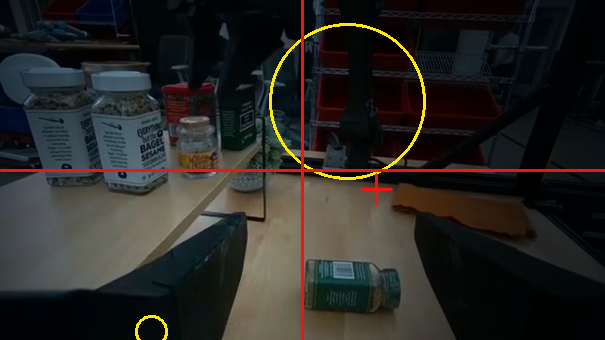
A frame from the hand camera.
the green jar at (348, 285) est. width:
56 millimetres
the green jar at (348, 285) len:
106 millimetres
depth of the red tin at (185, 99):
380 millimetres
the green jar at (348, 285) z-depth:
334 millimetres
